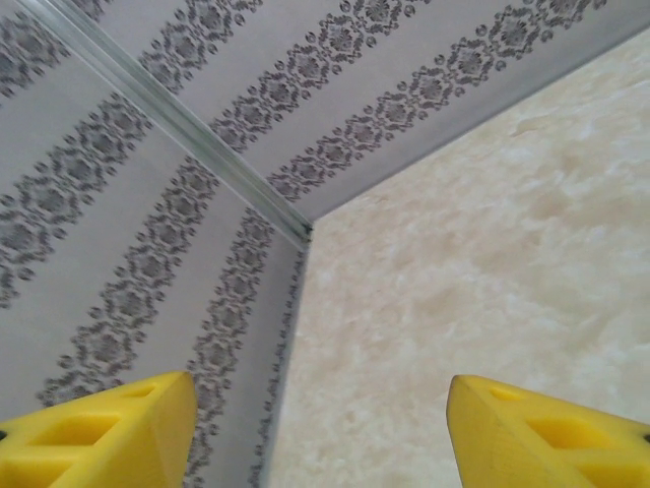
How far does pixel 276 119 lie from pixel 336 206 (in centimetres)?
18.5

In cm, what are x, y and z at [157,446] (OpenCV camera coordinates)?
(-3.0, 3.7, 7.4)

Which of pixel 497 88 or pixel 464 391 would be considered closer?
pixel 464 391

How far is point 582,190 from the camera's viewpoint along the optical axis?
384 millimetres

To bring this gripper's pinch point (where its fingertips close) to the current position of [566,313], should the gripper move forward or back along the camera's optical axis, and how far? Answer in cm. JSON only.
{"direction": "forward", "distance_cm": 23.2}

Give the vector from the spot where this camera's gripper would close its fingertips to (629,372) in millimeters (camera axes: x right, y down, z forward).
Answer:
(215, 52, 180)

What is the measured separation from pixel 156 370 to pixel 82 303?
0.370 ft

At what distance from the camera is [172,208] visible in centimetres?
58.1

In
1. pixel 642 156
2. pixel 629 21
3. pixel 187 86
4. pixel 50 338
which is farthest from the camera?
pixel 187 86

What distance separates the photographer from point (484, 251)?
16.64 inches

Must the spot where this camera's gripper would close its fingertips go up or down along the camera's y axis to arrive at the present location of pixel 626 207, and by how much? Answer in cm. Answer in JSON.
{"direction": "up", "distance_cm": 6.9}

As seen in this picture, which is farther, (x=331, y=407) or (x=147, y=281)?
(x=147, y=281)

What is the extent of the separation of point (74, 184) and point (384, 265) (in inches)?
15.57

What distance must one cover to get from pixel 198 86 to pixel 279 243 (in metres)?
0.294

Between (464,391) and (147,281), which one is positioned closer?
(464,391)

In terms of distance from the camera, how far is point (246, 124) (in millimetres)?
648

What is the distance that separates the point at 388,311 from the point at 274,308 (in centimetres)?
25.1

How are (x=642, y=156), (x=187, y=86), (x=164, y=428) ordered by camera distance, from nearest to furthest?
(x=164, y=428) → (x=642, y=156) → (x=187, y=86)

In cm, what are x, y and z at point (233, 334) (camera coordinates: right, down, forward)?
(-12.2, 12.6, 57.4)

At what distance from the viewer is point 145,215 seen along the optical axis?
54.2cm

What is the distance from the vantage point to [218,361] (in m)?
0.538

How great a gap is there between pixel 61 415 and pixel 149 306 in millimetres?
455

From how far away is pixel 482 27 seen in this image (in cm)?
50.7

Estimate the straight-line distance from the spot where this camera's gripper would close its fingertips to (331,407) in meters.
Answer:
0.372

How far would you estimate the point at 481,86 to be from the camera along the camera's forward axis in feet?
1.835

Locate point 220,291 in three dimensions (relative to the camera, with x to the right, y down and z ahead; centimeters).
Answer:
(-14.4, 6.5, 59.0)

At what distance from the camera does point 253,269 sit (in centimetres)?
66.0
